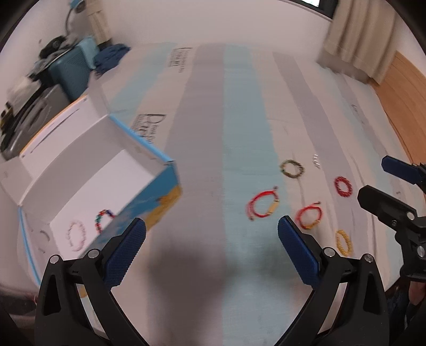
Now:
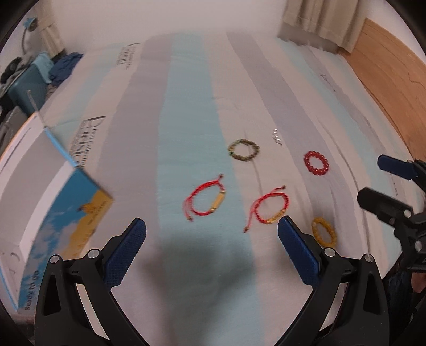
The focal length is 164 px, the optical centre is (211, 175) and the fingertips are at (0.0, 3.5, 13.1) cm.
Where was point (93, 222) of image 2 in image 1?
[160, 213]
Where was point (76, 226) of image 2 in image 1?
[147, 215]
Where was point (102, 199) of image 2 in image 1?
[175, 193]
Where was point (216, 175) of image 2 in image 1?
[271, 186]
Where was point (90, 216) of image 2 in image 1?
[161, 207]
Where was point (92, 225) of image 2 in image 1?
[158, 216]
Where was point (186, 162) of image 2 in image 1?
[248, 172]
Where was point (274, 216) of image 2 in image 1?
[311, 224]
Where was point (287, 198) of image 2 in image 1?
[321, 211]
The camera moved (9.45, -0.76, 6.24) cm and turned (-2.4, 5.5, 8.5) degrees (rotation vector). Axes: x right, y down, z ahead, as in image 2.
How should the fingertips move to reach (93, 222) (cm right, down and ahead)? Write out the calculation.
Match in image 1: (160, 213)
Lens distortion: too large to triangulate
Estimated depth ≈ 22.4 cm
Right of the camera ≈ -20.8 cm
Down from the camera ≈ 8.4 cm
Offset = (right, down, depth) − fingertips = (-20.8, 8.4, 22.4) − (0.0, 3.5, 13.1) = (-20.8, 4.9, 9.3) cm
Between the fingers? no
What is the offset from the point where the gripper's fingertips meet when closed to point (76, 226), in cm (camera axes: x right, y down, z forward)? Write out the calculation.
Match in image 1: (147, 215)
Lens distortion: too large to triangulate
Estimated depth ≈ 18.6 cm
Right of the camera ≈ -21.7 cm
Down from the camera ≈ 8.3 cm
Offset = (right, down, depth) − fingertips = (-21.7, 8.3, 18.6) − (0.0, 3.5, 13.1) = (-21.7, 4.8, 5.5) cm
Between the fingers? no
